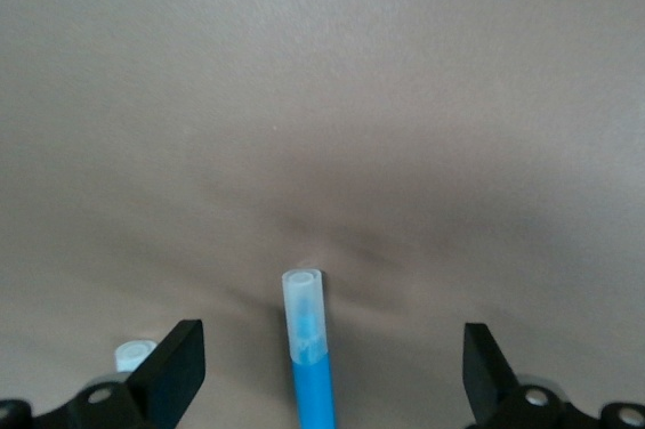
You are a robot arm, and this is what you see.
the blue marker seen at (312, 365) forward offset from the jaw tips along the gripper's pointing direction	1.1 cm
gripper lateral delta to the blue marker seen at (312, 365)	1.2 cm to the left
